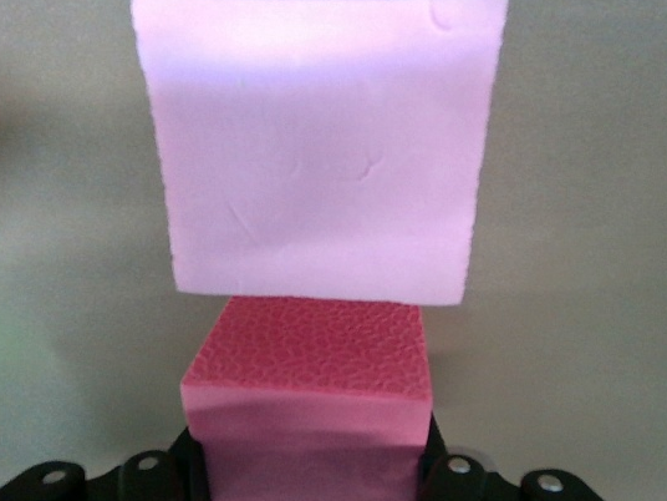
From where the picture was taken, the light pink block at (x=319, y=153) is about 8.9 centimeters away.
In this image, the depth of the crimson block at (x=309, y=408) is roughly 11.6 centimeters.
The spot at pixel (x=62, y=38) is at a depth of 14.0 centimeters.
Measured from the camera, the spot at pixel (x=345, y=380) is 11.8 centimeters away.
Of the pair the spot at pixel (x=564, y=71) and the spot at pixel (x=349, y=202), the one farther out is the spot at pixel (x=564, y=71).
The distance separating the crimson block at (x=309, y=408) and the light pink block at (x=319, y=153) is roughly 6.2 centimeters.
